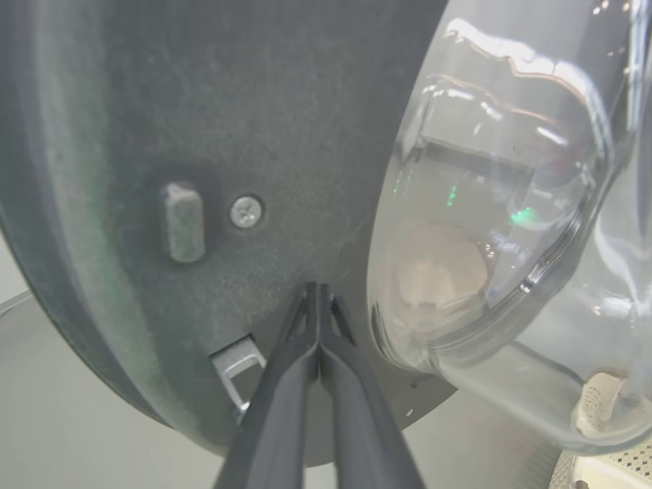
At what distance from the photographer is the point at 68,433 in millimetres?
462

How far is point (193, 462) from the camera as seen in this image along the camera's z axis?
1.460 feet

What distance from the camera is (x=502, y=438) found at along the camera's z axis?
47.1cm

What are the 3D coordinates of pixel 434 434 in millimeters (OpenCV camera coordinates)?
(162, 285, 479)

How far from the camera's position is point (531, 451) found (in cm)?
45.3

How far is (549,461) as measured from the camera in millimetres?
438

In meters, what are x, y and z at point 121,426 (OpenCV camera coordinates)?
(-0.306, 0.273, 0.474)

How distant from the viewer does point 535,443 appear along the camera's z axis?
18.27 inches

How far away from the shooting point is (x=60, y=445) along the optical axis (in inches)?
17.65

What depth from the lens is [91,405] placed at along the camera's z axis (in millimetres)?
495
